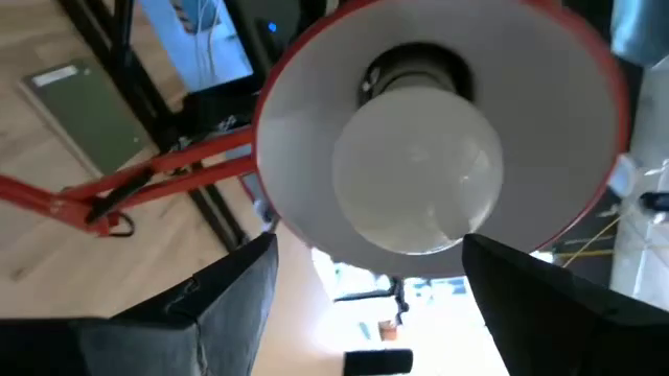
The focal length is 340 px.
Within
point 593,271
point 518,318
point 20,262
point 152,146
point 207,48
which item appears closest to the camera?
point 518,318

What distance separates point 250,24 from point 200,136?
0.377 metres

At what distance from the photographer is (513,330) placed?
0.080m

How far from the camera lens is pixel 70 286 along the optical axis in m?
0.496

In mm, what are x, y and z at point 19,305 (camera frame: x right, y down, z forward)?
(-418, 152, 435)

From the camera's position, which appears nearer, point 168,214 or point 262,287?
point 262,287

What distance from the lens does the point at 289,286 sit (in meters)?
1.126

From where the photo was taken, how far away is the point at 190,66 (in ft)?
6.562

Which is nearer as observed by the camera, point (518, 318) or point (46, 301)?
point (518, 318)

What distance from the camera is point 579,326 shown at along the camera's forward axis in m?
0.060

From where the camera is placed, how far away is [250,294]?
0.268 feet

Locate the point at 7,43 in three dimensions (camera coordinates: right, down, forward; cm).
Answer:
(-48.1, -20.9, 48.5)

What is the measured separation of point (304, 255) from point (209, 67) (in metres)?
1.551

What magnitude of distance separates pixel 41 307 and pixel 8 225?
0.390 ft

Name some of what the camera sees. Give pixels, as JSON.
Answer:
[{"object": "dark socket", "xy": [415, 67]}, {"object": "lightbulb", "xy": [415, 167]}]

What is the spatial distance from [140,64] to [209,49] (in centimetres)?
172.9

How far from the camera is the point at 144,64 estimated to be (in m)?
0.706

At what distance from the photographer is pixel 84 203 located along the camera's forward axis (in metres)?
0.292
